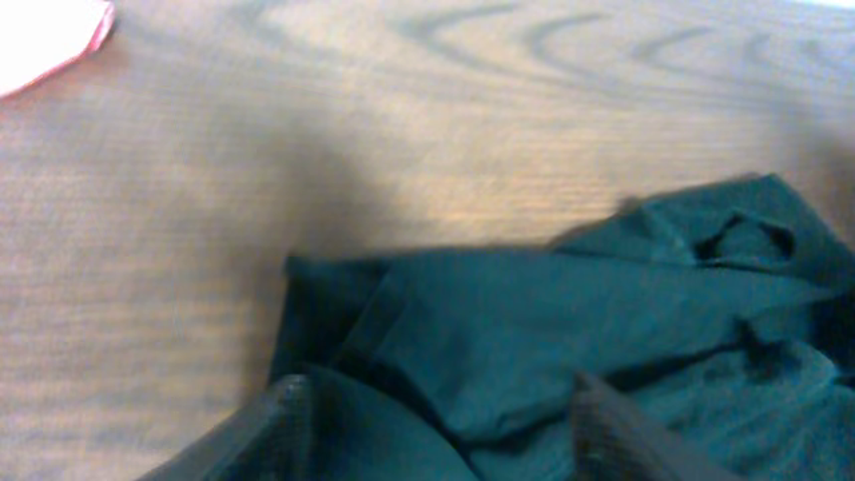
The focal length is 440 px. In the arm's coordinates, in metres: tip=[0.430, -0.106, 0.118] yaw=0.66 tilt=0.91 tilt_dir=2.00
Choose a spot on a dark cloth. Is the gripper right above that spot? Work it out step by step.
Dark cloth: pixel (690, 302)
Spot straight below the gripper: (356, 414)
Error right in the picture ≈ 0.209 m
Error up in the picture ≈ 0.070 m
Picture right, in the arm's axes = (cos(yaw), sin(yaw)) = (cos(0.66), sin(0.66)) = (0.790, 0.613)
Picture up, in the arm's axes = (-sin(yaw), cos(yaw)) = (-0.613, 0.790)
Move = error right × picture right + error up × picture up = 0.209 × (0.790, 0.613) + 0.070 × (-0.613, 0.790) = (0.122, 0.183) m
Target = tip + move = (0.430, -0.106) + (0.122, 0.183) = (0.552, 0.077) m
Distance to move = √(0.122² + 0.183²) = 0.220 m
Lined up (within 0.02 m)? 0.220 ≥ 0.02, so no
